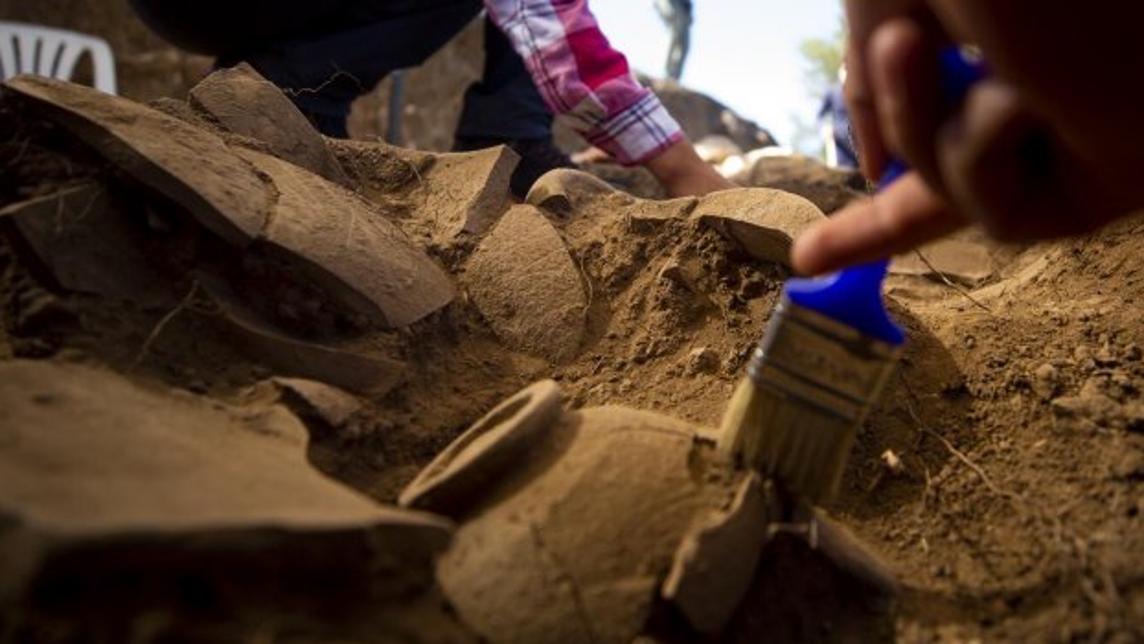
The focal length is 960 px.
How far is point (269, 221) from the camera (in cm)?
43.9
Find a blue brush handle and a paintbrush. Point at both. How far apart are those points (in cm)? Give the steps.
Blue brush handle: at (869, 276), depth ~ 34.7 cm
Paintbrush: at (821, 361), depth ~ 34.1 cm
Difference in the image plane ~ 3.6 cm
Depth difference = 34.7 - 34.1 = 0.6 cm
Total distance = sqrt(difference in the image plane**2 + depth difference**2) = sqrt(3.6**2 + 0.6**2) = 3.6 cm
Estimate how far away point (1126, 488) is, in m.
0.377
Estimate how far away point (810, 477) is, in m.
0.353
